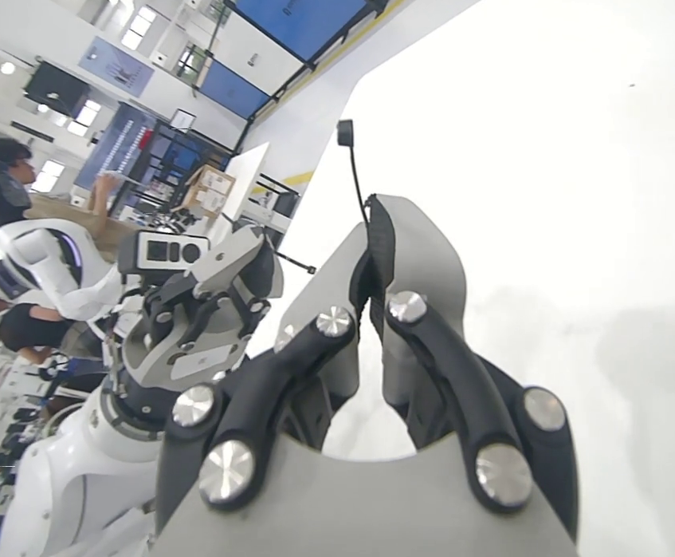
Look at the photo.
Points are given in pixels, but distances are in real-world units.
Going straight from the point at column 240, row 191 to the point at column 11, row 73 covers 16.8ft.
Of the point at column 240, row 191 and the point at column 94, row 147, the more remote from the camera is the point at column 94, row 147.
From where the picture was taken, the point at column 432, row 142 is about 1.3ft away.
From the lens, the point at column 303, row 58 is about 11.7ft away.
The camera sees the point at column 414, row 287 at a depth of 0.3ft.
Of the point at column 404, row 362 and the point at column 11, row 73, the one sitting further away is the point at column 11, row 73.
